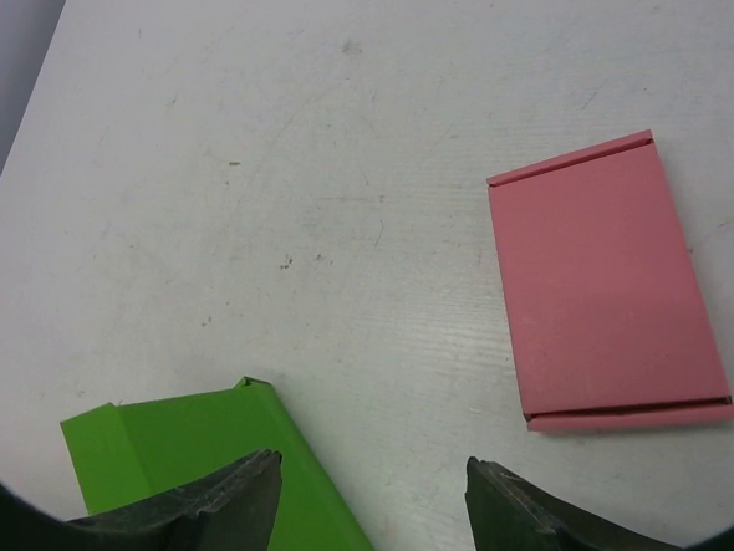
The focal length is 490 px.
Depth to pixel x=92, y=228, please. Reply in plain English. Roughly 46.5 cm from the viewpoint.
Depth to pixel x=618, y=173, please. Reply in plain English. Roughly 22.4 cm from the viewpoint.
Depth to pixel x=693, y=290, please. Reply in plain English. Roughly 19.8 cm from the viewpoint.
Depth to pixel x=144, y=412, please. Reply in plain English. Roughly 24.0 cm from the viewpoint.
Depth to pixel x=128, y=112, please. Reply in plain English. Roughly 48.9 cm from the viewpoint.
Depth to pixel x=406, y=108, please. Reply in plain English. Roughly 32.5 cm from the viewpoint.
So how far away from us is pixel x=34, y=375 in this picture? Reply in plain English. That's 44.7 cm.
